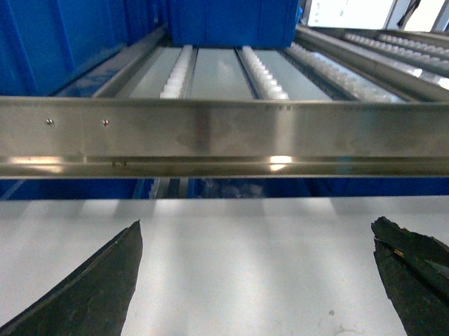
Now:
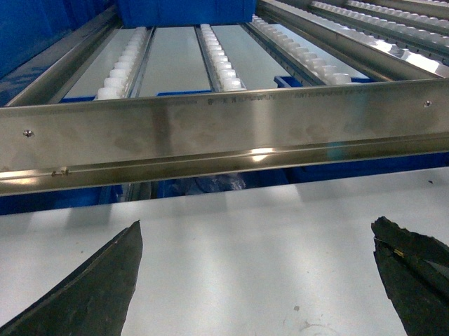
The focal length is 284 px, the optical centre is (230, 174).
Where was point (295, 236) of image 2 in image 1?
[329, 245]
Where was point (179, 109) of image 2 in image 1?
[239, 112]
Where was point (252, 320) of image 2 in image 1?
[288, 319]
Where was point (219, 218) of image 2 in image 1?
[257, 221]
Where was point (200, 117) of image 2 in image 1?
[256, 121]
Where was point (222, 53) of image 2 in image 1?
[266, 71]
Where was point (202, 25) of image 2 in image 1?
[244, 48]
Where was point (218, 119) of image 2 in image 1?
[272, 124]
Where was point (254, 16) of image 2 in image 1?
[292, 43]
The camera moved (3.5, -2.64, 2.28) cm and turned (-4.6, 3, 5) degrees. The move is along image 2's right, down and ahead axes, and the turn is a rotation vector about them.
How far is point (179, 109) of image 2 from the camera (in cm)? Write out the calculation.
Match in image 1: (239, 112)
Lens distortion: small
Corrected for the turn = (239, 112) rotated by (4.6, -3, -5) degrees = (218, 88)
Disparity in x = 218 − 179 = 39 px
Pixels from centre = 218 − 230 = -12 px
Depth = (focal length × move right − pixels from centre × move ahead) / disparity = (284 × 3.5 − (-12) × 2.28) / 39 = (994 − (-27.36)) / 39 = 1021.36 / 39 = 26.2 cm
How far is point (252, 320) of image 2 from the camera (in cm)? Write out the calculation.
Match in image 1: (288, 319)
Lens distortion: small
Corrected for the turn = (288, 319) rotated by (4.6, -3, -5) degrees = (282, 285)
Disparity in y = 285 − 320 = -35 px
Pixels from centre = 285 − 174 = 111 px
Depth = (focal length × move down − pixels from centre × move ahead) / disparity = (284 × (-2.64) − 111 × 2.28) / (-35) = (-749.76 − 253.08) / (-35) = -1002.84 / (-35) = 28.7 cm
